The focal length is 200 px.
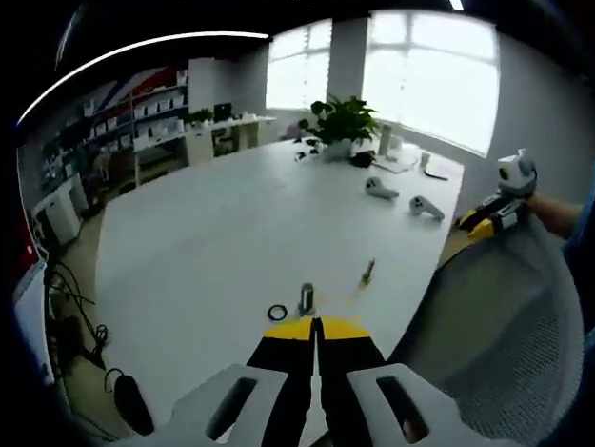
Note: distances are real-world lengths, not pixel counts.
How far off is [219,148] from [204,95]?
5.392ft

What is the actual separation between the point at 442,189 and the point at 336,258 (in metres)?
0.762

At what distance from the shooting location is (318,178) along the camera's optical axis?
2.635 feet

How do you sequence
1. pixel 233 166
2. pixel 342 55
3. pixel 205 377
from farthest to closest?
1. pixel 342 55
2. pixel 233 166
3. pixel 205 377

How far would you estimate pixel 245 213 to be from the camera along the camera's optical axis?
0.585 m

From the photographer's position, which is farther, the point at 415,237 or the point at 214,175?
the point at 214,175

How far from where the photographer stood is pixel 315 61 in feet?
8.149

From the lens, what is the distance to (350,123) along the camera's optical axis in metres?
0.899

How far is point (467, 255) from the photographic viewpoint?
1.012 feet

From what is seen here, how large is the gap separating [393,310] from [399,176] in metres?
0.748

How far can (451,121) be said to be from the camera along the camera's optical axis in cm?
153.7

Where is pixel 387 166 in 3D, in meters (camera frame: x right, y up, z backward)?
(0.485, 0.313, -0.984)

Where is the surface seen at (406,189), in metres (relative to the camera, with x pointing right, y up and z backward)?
(0.454, 0.147, -0.753)

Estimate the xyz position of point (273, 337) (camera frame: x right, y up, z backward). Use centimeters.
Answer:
(-1.1, -5.1, -8.0)

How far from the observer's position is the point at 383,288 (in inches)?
14.18

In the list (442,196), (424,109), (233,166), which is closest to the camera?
(442,196)

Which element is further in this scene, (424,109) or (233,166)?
(424,109)

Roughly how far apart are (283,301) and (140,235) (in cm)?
50.0

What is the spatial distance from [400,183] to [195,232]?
0.818 m

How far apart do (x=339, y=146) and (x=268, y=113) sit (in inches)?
136.06

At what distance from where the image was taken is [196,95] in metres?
3.782

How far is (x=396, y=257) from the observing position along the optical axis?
430 millimetres
